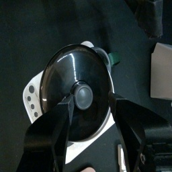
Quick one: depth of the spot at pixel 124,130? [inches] It's 4.4 in away.
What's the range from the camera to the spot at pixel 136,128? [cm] Maybe 7.9 cm.
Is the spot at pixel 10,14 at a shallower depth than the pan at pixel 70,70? No.
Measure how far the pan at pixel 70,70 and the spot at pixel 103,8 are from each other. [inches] ~7.7 in
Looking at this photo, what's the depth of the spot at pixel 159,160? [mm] It's about 63 mm away.
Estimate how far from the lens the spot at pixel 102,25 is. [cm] Roughly 27.0 cm from the viewpoint.
